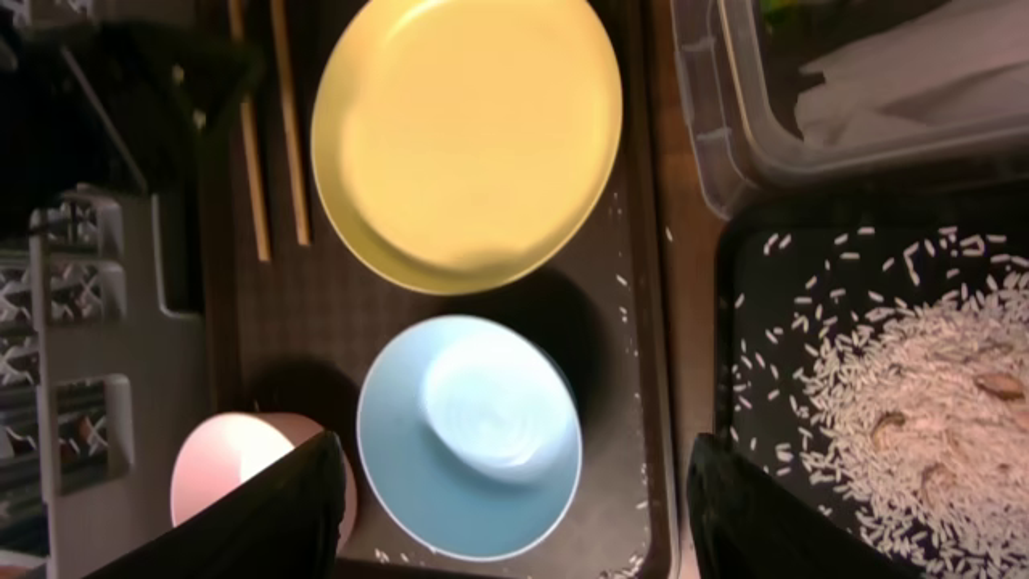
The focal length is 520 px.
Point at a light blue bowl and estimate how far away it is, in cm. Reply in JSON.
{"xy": [476, 496], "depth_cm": 28.8}
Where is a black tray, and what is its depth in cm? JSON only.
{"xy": [306, 314], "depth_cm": 34.1}
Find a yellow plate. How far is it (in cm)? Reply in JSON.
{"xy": [467, 131], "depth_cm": 29.6}
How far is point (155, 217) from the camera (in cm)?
34.5
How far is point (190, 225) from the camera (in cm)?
36.7
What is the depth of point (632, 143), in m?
0.267
